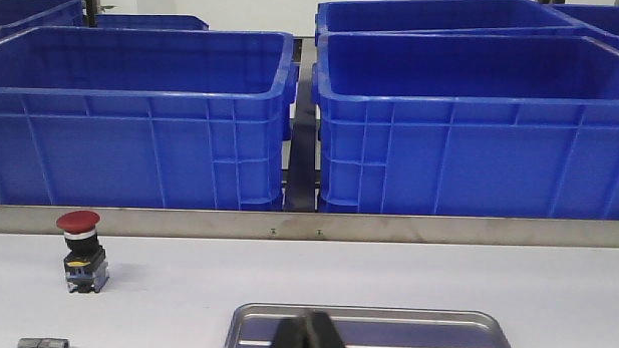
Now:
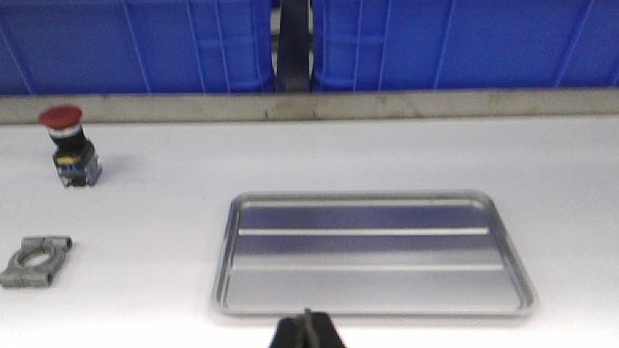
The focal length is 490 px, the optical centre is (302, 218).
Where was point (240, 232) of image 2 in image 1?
[240, 342]
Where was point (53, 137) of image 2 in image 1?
[68, 240]
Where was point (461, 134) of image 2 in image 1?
[463, 257]
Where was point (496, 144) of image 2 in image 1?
[497, 268]
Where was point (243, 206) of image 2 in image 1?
[245, 317]
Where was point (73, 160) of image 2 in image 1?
[83, 265]
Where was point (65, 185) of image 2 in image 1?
[71, 290]
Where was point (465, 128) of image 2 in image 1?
[465, 252]
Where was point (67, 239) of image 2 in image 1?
[65, 341]
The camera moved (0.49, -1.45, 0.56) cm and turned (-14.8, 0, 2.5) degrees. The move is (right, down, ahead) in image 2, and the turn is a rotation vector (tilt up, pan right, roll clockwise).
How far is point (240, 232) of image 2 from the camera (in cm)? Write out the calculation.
In image 1: (240, 342)
Lens distortion: small
Corrected for the turn = (240, 342) rotated by (14.8, 0, -2.5) degrees = (245, 215)
Parallax in y = 215 - 232 = -17 px
Pixels from centre = 215 - 218 = -3 px
Depth = (focal length × move down - pixels from centre × move ahead) / parallax = (490 × (-1.45) - (-3) × 0.56) / (-17) = (-710.5 - (-1.68)) / (-17) = -708.82 / (-17) = 41.7 cm
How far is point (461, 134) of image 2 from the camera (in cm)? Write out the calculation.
In image 1: (463, 257)
Lens distortion: small
Corrected for the turn = (463, 257) rotated by (14.8, 0, -2.5) degrees = (464, 122)
Parallax in y = 122 - 134 = -12 px
Pixels from centre = 122 - 218 = -96 px
Depth = (focal length × move down - pixels from centre × move ahead) / parallax = (490 × (-1.45) - (-96) × 0.56) / (-12) = (-710.5 - (-53.76)) / (-12) = -656.74 / (-12) = 54.7 cm
